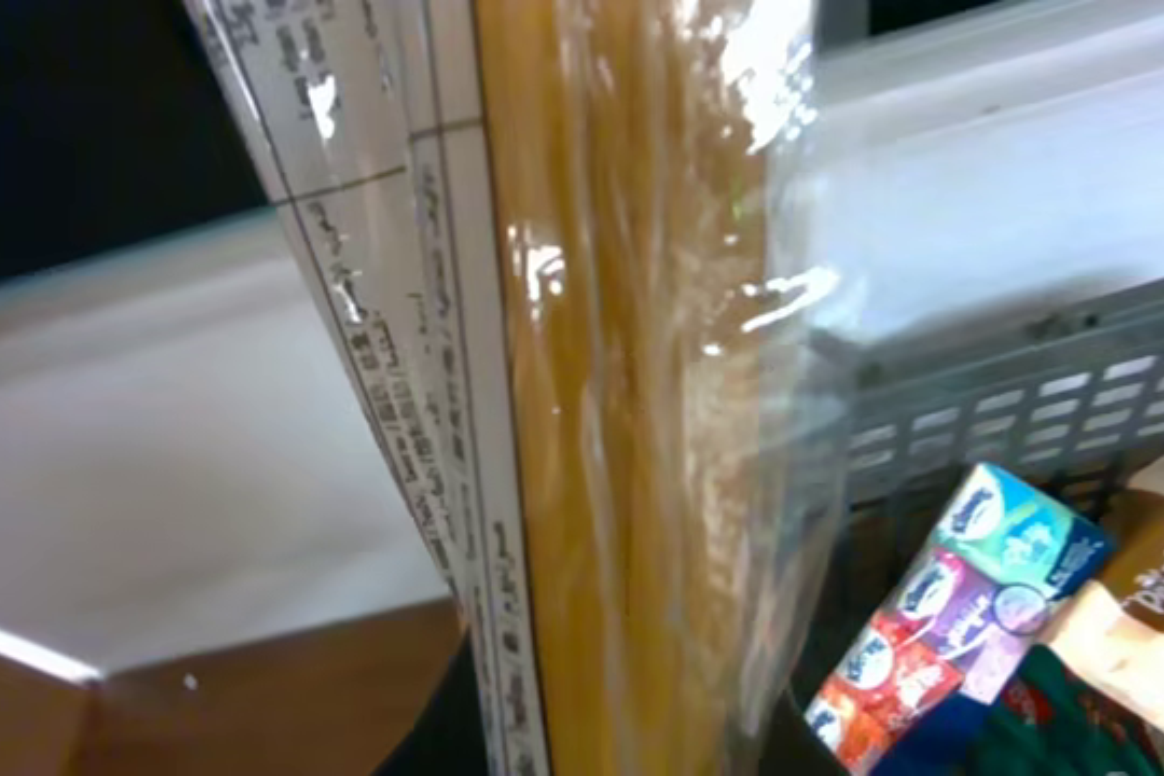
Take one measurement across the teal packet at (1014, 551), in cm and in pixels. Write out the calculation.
Real size: about 5.5 cm
Opposite edges: (995, 581), (1049, 497)
Size in the image = sqrt((1049 - 995)^2 + (581 - 497)^2) = 100 px
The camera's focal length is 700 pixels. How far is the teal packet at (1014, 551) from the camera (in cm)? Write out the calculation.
Distance from the camera = focal length * real size / size in the image = 700 * 5.5 / 100 = 38.5 cm
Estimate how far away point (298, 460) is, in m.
0.481
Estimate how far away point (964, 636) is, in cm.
38.3
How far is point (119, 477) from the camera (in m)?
0.470
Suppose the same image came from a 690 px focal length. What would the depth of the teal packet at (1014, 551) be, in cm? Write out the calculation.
Distance from the camera = focal length * real size / size in the image = 690 * 5.5 / 100 = 38.0 cm
